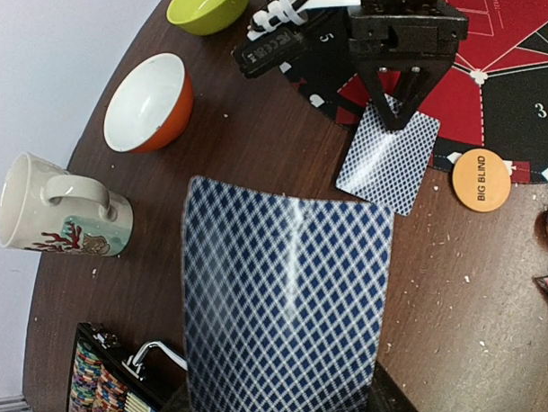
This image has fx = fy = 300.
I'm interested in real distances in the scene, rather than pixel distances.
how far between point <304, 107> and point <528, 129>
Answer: 20.1 centimetres
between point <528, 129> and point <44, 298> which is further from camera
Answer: point <44, 298>
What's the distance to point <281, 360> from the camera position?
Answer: 7.0 centimetres
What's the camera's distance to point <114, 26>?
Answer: 40.6 centimetres
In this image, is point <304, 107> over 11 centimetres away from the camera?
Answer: yes
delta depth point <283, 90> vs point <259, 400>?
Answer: 21.4 centimetres
